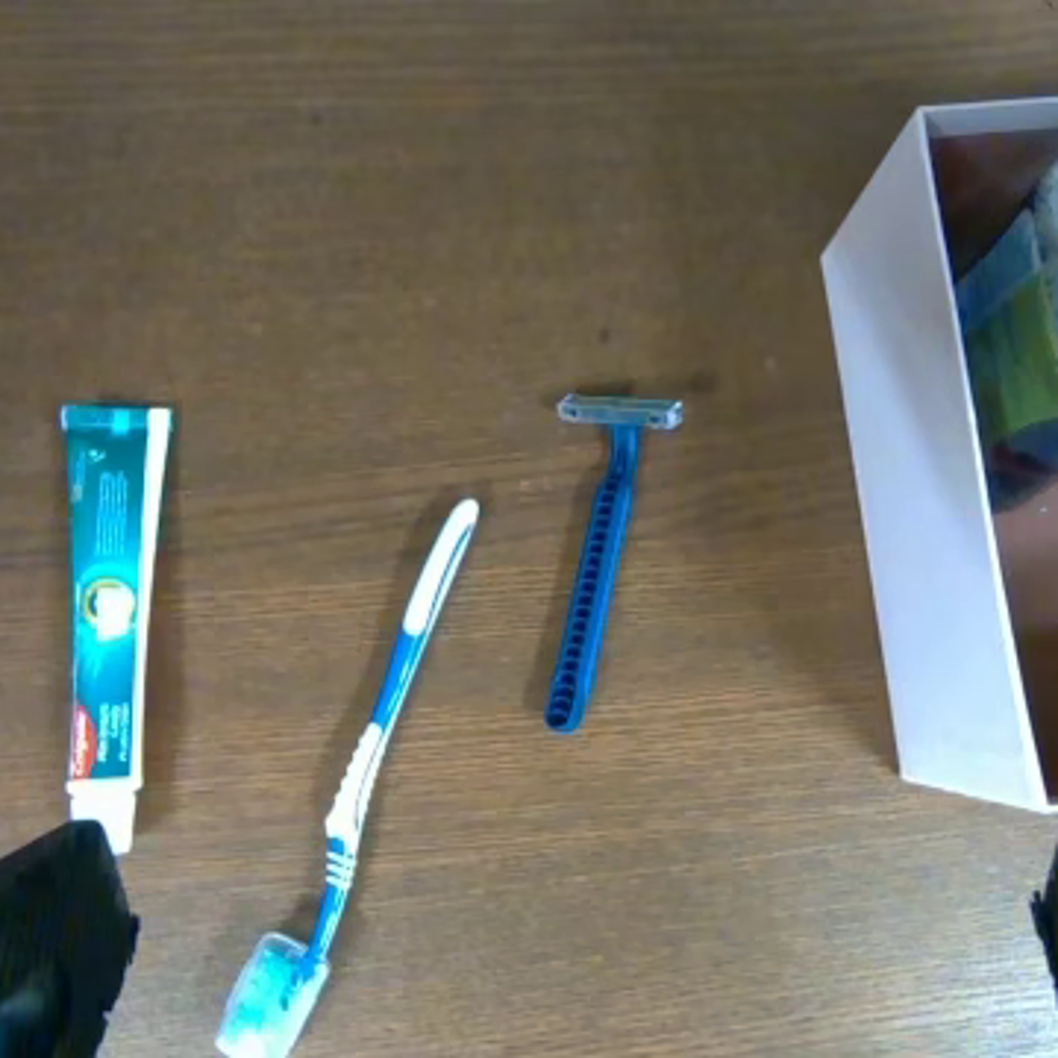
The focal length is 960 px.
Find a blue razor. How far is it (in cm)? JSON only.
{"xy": [627, 412], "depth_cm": 32.9}
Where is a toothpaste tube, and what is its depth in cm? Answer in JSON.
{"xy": [116, 439], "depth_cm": 31.7}
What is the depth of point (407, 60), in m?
0.358
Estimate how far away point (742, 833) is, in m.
0.315
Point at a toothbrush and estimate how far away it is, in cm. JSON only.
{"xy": [286, 971], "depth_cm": 29.0}
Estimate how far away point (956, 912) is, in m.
0.314
